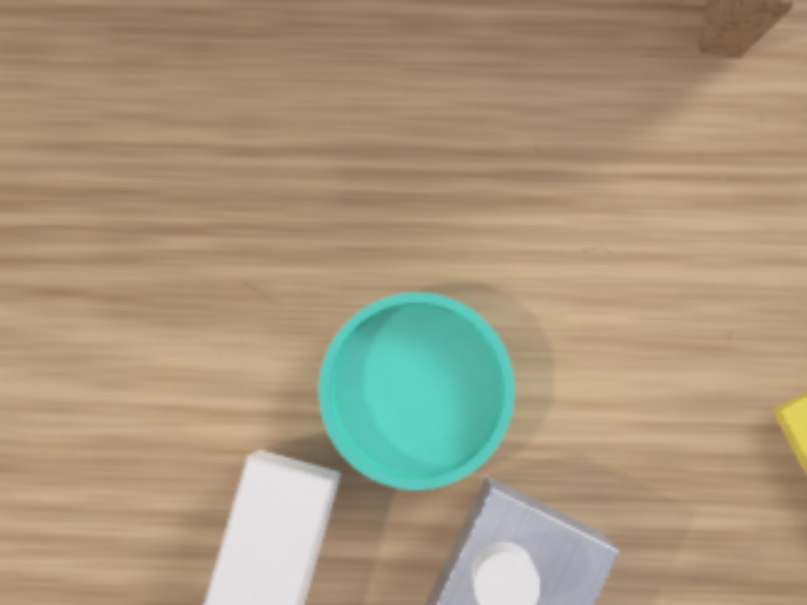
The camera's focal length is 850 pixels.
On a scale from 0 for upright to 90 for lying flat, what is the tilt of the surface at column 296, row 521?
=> 90°
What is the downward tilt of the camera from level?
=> 86°
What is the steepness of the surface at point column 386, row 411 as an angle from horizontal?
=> 0°
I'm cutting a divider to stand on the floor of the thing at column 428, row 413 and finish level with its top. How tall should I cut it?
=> 1.2 cm
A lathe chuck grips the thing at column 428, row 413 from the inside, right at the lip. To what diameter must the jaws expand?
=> 6.4 cm
